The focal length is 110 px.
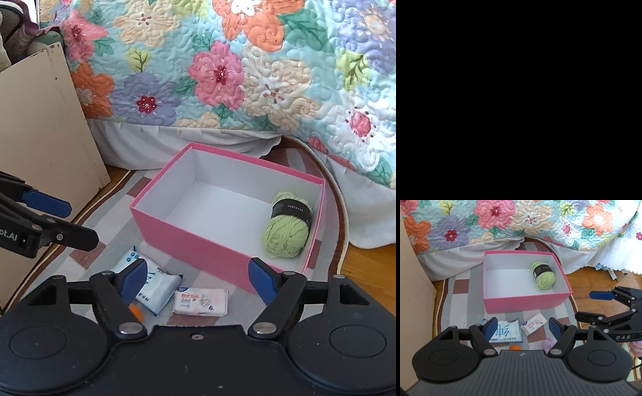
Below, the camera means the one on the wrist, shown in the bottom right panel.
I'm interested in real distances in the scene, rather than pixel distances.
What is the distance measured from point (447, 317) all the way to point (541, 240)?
47.7 cm

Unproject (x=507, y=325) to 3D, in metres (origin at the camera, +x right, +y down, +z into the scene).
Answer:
(-0.045, 0.103, 0.346)

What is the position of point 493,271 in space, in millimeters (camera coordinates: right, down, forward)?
(-122, -91, 471)

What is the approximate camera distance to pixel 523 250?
0.417 metres

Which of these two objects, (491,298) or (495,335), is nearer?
(491,298)

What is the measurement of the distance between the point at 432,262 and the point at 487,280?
0.798ft

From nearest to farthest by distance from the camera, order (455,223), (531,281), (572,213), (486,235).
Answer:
(455,223) → (572,213) → (486,235) → (531,281)

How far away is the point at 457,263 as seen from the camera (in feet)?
1.272

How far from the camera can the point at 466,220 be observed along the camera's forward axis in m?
0.309

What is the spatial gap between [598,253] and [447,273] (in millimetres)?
804

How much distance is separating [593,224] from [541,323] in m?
0.451

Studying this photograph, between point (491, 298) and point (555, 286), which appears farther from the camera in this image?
point (555, 286)

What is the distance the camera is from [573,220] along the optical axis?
1.117ft

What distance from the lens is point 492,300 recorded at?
294mm

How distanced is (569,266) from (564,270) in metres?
0.038

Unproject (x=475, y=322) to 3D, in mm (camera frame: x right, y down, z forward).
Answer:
(-153, 100, 347)

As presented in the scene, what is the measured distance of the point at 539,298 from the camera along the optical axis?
1.100 feet

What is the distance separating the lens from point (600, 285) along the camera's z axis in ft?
1.985

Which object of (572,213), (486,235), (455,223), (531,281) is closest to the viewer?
(455,223)

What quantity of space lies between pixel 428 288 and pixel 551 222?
499 mm

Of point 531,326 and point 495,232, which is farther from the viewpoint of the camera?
point 495,232

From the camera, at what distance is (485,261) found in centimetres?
39.5

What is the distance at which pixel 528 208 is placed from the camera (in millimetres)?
294
